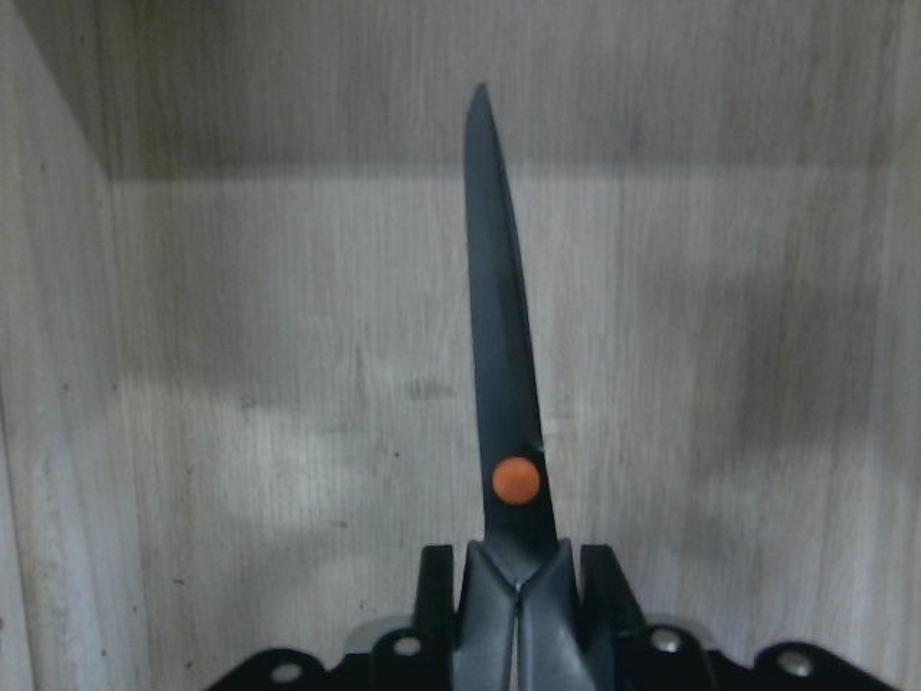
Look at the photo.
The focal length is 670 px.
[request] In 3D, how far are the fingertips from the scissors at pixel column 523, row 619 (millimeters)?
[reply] 19
